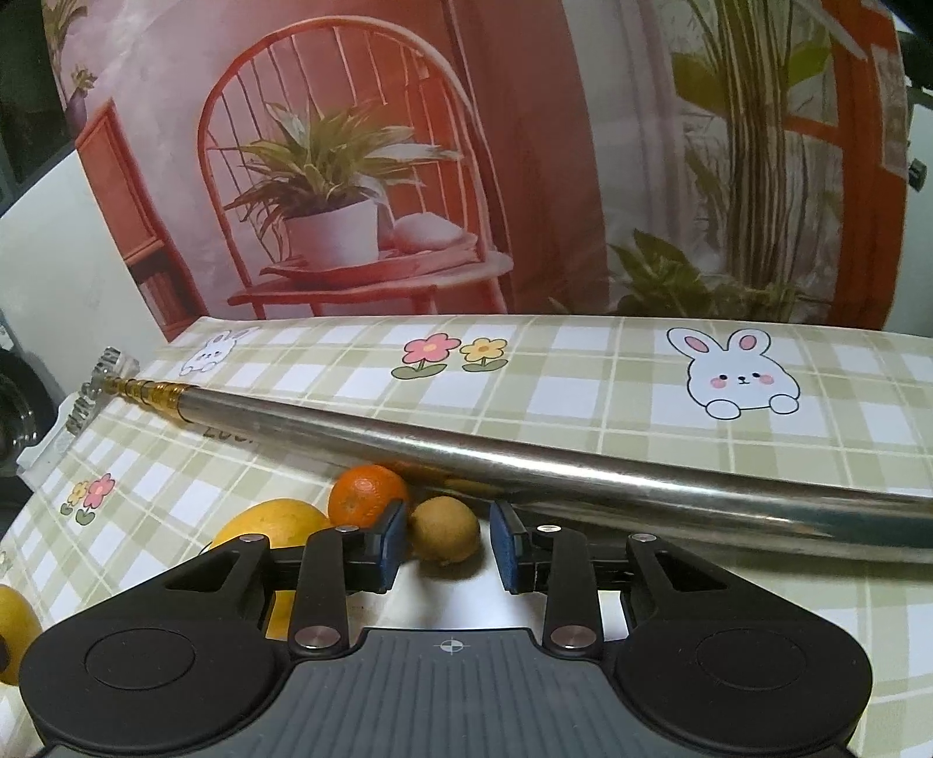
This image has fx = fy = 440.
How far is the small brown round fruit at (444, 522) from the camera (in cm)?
17.1
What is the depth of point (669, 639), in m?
0.052
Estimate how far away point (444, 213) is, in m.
0.472
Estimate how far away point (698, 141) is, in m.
0.315
